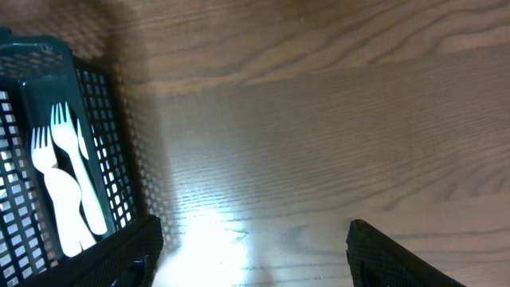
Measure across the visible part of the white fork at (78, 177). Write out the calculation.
True size ≈ 15.5 cm
Endpoints: (55, 105), (96, 233)
Apparent size = √((96 - 55)² + (233 - 105)²) = 134 px
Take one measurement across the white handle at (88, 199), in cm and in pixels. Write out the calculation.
True size ≈ 10.2 cm
Endpoints: (73, 152), (100, 234)
Apparent size = √((100 - 73)² + (234 - 152)²) = 86 px
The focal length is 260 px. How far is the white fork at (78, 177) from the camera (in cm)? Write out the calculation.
Distance from the camera = focal length · true size / apparent size = 260 · 15.5 / 134 = 30.1 cm
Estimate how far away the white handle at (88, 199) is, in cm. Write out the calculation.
Distance from the camera = focal length · true size / apparent size = 260 · 10.2 / 86 = 30.8 cm
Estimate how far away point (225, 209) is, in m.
0.318
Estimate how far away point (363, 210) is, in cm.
32.1
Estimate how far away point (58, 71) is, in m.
0.277
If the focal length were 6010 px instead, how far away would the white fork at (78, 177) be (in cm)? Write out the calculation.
Distance from the camera = focal length · true size / apparent size = 6010 · 15.5 / 134 = 695.2 cm
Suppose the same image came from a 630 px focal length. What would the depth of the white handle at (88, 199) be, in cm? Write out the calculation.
Distance from the camera = focal length · true size / apparent size = 630 · 10.2 / 86 = 74.7 cm
